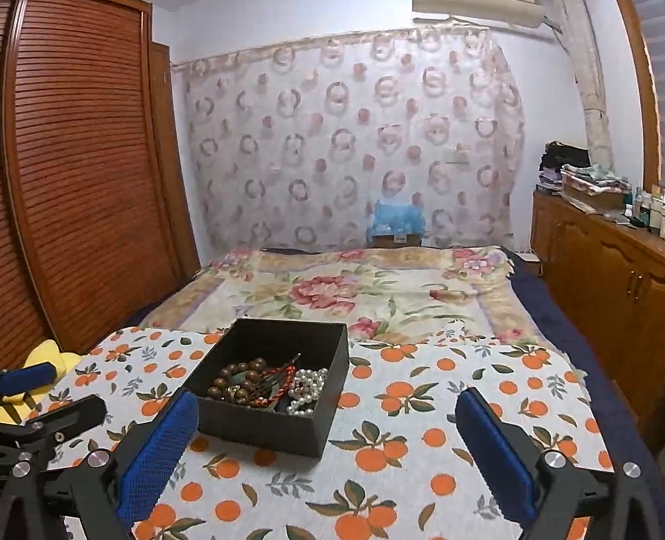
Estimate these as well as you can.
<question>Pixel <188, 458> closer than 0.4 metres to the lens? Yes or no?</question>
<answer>Yes</answer>
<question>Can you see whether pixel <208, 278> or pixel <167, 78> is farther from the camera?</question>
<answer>Pixel <167, 78></answer>
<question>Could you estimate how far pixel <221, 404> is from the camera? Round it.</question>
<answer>0.2 metres</answer>
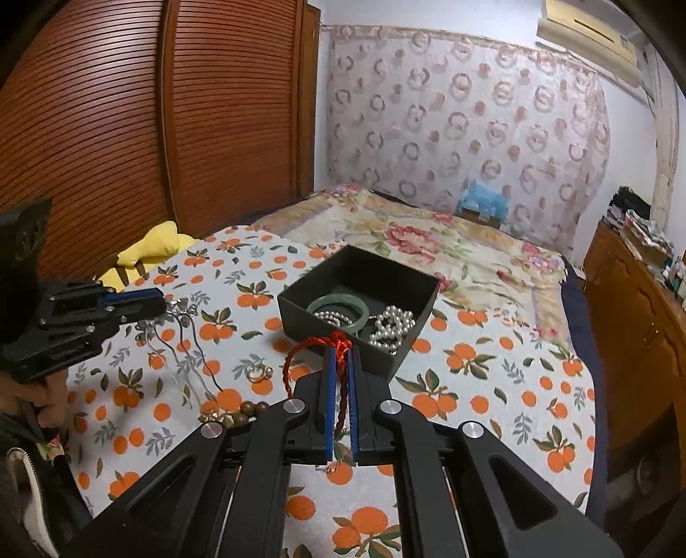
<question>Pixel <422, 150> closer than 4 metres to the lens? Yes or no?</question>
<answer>Yes</answer>
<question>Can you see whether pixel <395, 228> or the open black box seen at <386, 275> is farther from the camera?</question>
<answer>Pixel <395, 228></answer>
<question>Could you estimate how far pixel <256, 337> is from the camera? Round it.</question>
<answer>0.3 metres</answer>
